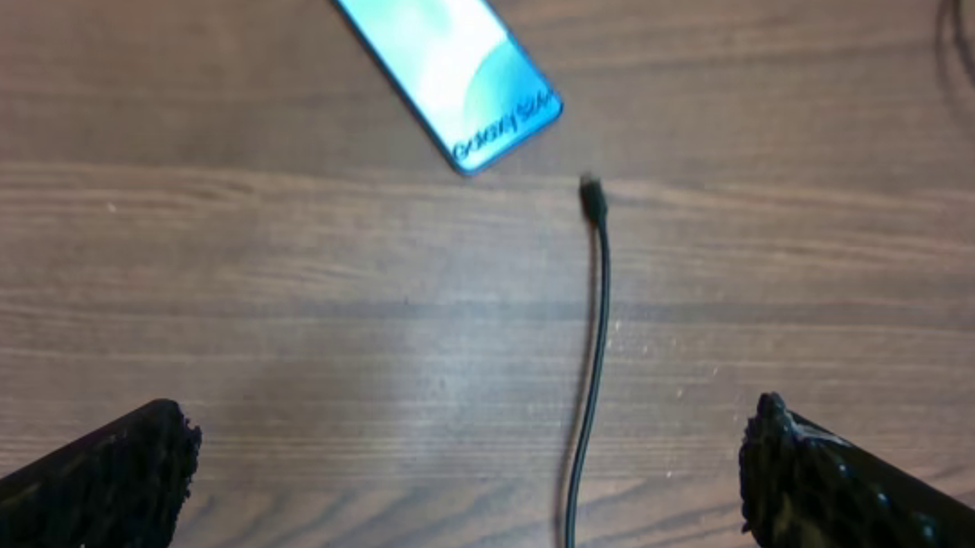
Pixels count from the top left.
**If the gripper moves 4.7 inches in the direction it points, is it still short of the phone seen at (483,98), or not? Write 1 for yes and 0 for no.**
1

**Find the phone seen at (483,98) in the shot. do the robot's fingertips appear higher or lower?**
lower

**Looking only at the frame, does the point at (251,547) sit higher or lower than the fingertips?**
lower

